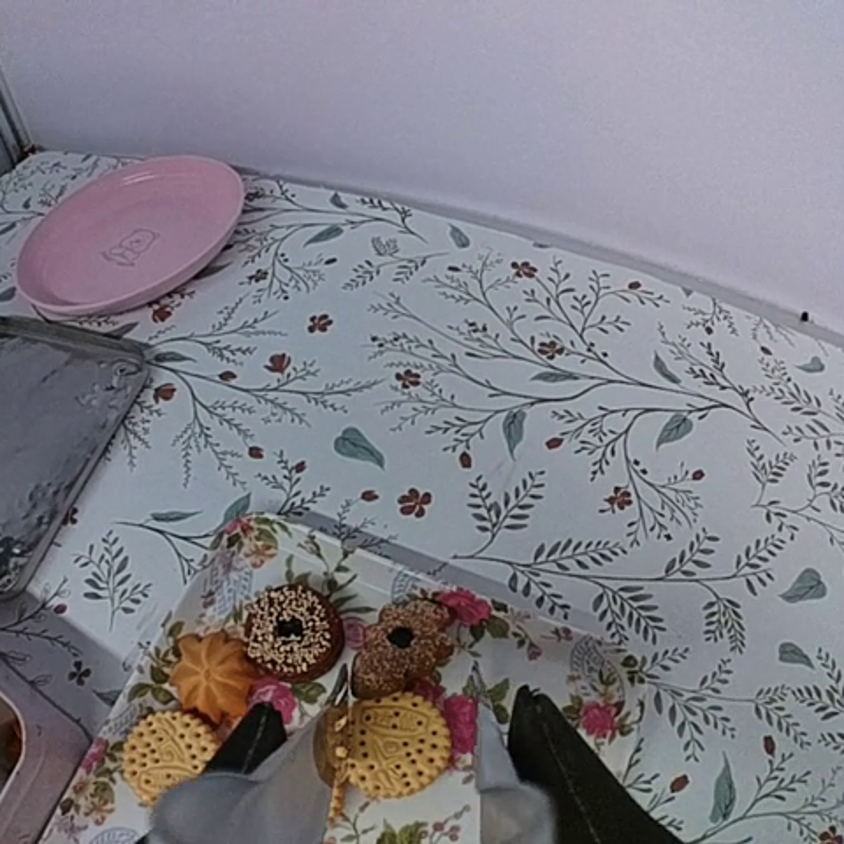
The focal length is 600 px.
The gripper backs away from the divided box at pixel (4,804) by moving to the right.
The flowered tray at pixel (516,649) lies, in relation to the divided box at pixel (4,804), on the right side of it in the image.
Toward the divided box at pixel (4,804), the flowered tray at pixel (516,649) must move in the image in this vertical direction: down.
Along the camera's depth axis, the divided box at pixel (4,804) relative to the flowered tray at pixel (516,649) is closer.
